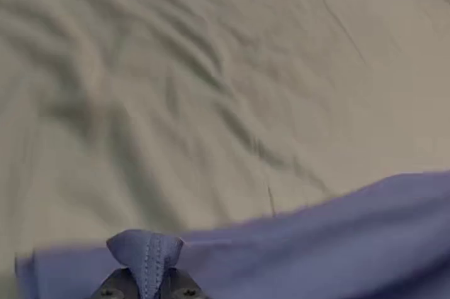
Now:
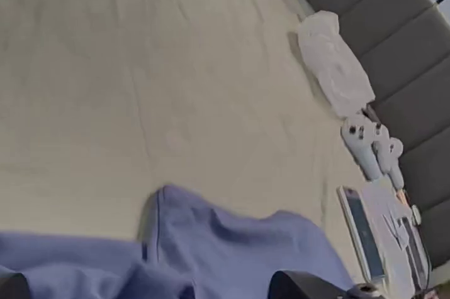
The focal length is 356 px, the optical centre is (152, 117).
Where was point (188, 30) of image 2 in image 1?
[402, 57]
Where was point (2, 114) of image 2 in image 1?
[352, 163]
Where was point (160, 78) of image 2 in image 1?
[409, 107]
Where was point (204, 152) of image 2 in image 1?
[449, 158]
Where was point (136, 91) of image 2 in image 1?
[402, 122]
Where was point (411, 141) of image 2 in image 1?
out of view
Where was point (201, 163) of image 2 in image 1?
out of view
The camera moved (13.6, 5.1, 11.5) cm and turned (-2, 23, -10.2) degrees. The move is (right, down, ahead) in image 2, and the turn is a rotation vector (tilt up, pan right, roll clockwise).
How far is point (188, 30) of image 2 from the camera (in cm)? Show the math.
Same point in image 1: (402, 57)
Lens distortion: too large to triangulate
Depth by eye ≈ 43.2 cm
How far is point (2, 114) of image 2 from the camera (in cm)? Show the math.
Same point in image 1: (352, 163)
Lens distortion: too large to triangulate
Depth by eye ≈ 20.9 cm
